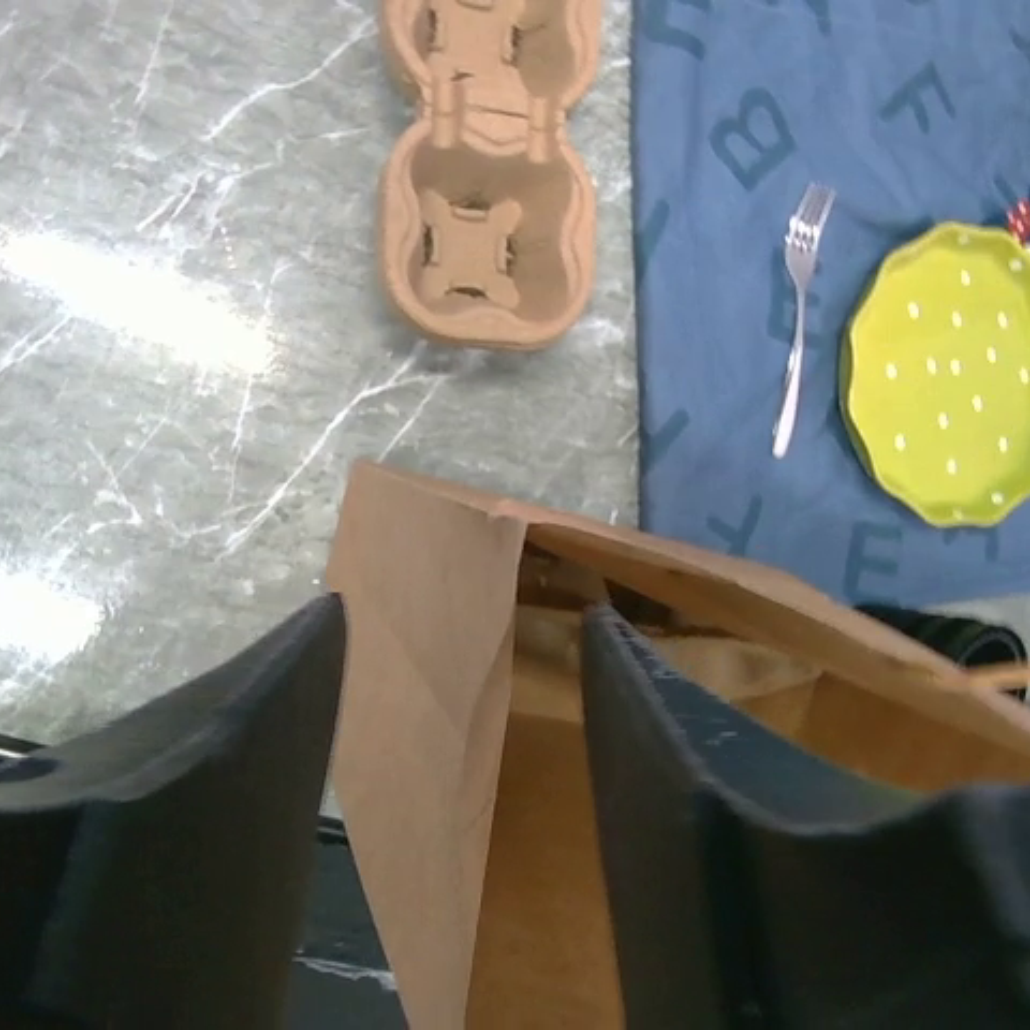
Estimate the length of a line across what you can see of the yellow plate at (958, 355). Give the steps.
Actual size ≈ 19.5 cm
Edge pixels: (959, 224), (959, 524)
Size in the image = 524 - 224 = 300 px
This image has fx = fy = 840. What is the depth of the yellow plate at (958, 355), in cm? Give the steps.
Depth = focal length * actual size / size in the image = 840 * 19.5 / 300 = 54.6 cm
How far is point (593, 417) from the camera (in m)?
0.49
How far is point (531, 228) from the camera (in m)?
0.43
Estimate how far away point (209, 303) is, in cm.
41.6
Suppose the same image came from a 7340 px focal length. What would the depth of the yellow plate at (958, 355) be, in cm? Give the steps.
Depth = focal length * actual size / size in the image = 7340 * 19.5 / 300 = 477.1 cm
